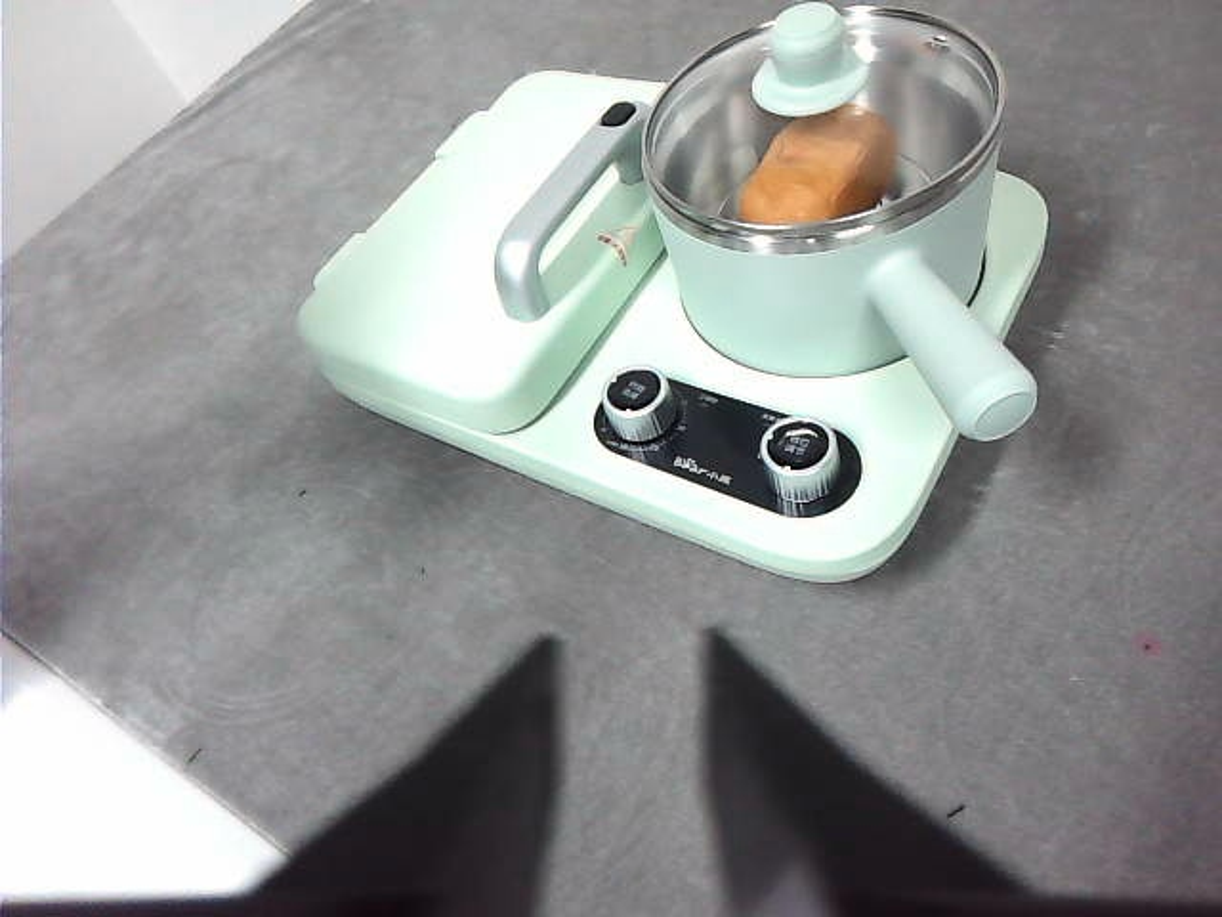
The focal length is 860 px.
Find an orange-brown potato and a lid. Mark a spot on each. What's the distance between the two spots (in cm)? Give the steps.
Orange-brown potato: pixel (829, 167), depth: about 37.4 cm
Lid: pixel (905, 65), depth: about 39.8 cm
Offset across the image: about 6.8 cm
Depth offset = 39.8 - 37.4 = 2.4 cm
Total distance = sqrt(offset across the image^2 + depth offset^2) = sqrt(6.8^2 + 2.4^2) = 7.2 cm
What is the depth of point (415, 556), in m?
0.476
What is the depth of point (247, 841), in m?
0.404
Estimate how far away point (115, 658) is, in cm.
48.5
